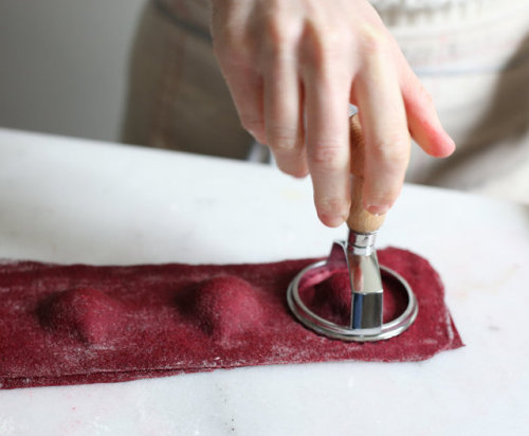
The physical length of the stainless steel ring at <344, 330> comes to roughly 6.2 cm.
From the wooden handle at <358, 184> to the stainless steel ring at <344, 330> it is 7.2 cm.
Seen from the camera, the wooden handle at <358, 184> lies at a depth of 46.9 cm.
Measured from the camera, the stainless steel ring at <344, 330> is 47.9 cm away.
